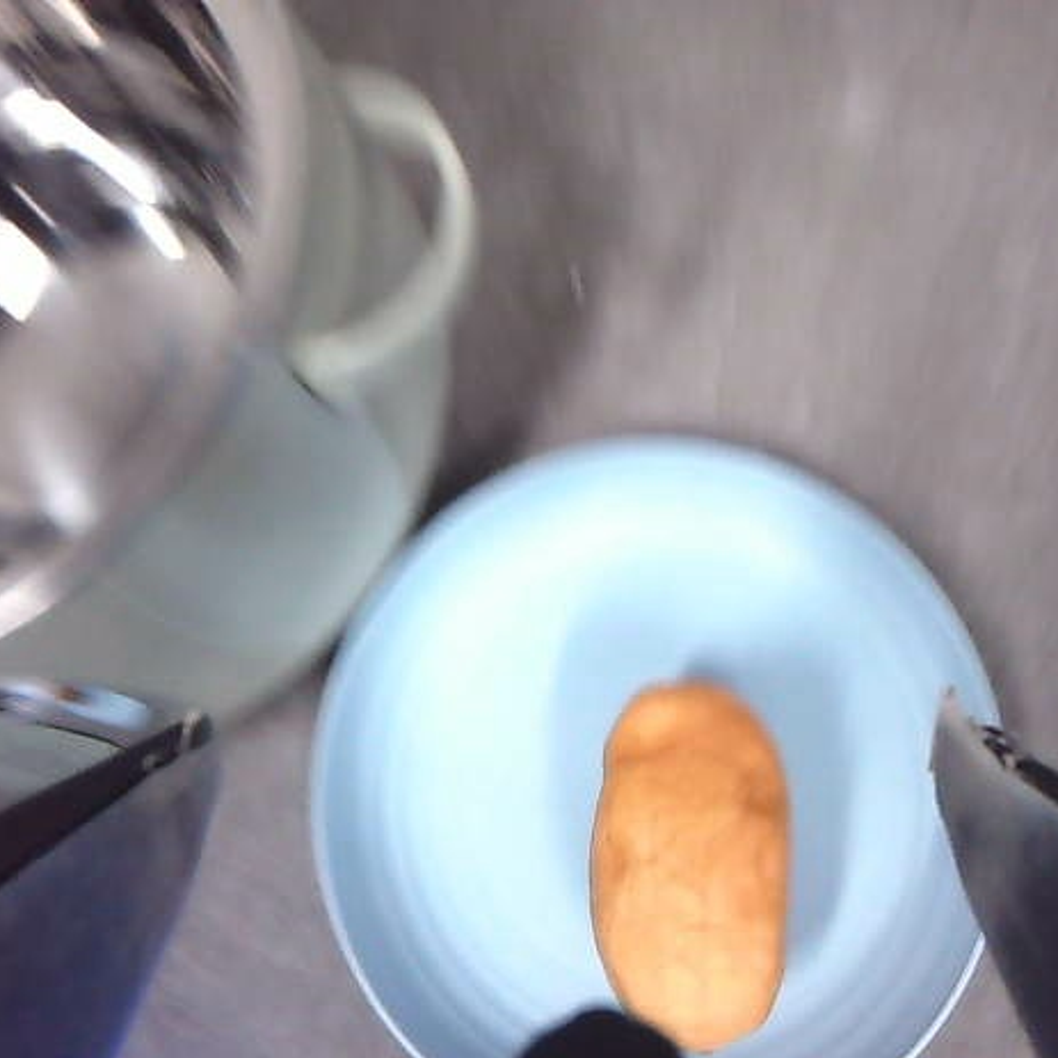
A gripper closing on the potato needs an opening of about 5.1 centimeters.
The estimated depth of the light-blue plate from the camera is 33.3 centimeters.
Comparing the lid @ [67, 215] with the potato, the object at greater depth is the lid.
